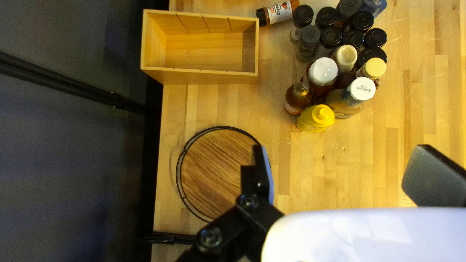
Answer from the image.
From where the picture was taken, the round wooden tray is about 65.4 centimetres away.
From where the picture was taken, the white cap at pixel (324, 68) is about 51.1 centimetres away.
From where the picture was taken, the yellow bottle at pixel (316, 118) is about 51.7 centimetres away.
From where the picture was taken, the wooden box is about 70.1 centimetres away.
Edge to edge, the white cap at pixel (324, 68) spans 5.5 centimetres.
In the real scene, the round wooden tray at pixel (217, 151) and the yellow bottle at pixel (316, 118) are separated by 26.0 centimetres, point to point.
